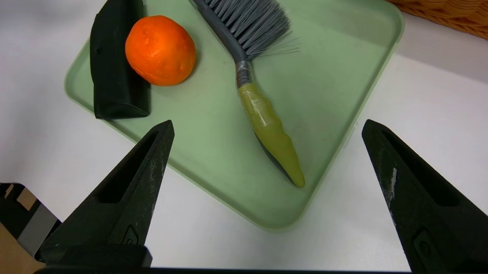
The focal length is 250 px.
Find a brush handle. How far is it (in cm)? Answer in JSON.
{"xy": [275, 140], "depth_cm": 24.0}
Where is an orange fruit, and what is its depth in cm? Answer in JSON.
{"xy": [160, 45], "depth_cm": 25.0}
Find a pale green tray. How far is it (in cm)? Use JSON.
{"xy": [317, 81], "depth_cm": 26.8}
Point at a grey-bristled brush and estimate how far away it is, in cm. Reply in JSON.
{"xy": [248, 23], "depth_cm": 26.4}
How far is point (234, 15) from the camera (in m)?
0.27
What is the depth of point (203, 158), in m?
0.28
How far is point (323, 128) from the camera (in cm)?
25.6
